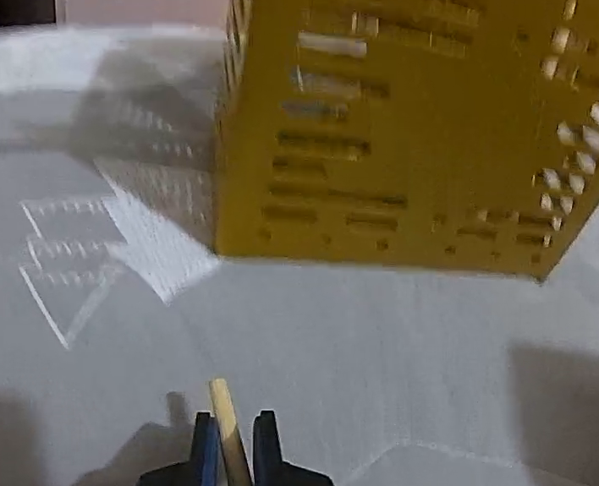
Q1. Which is closer to the camera if you compare the surface at (322, 99) and the surface at (210, 101)?
A1. The surface at (322, 99).

Q2. i need the depth for the surface at (530, 72)
Answer in cm.
A2. 14.5 cm.

Q3. So how far is the surface at (530, 72) from the surface at (555, 237)? Answer in cm.
A3. 8.5 cm.

Q4. So how far away from us is the surface at (555, 237) in this picture? Answer in cm.
A4. 20.4 cm.

Q5. What's the z-distance of the surface at (528, 378) from the camera? Answer in cm.
A5. 17.9 cm.

Q6. What's the distance from my viewpoint to the surface at (315, 364)? Answer in cm.
A6. 16.4 cm.

Q7. Please report the distance between the lens and the surface at (29, 295). Answer in cm.
A7. 15.4 cm.

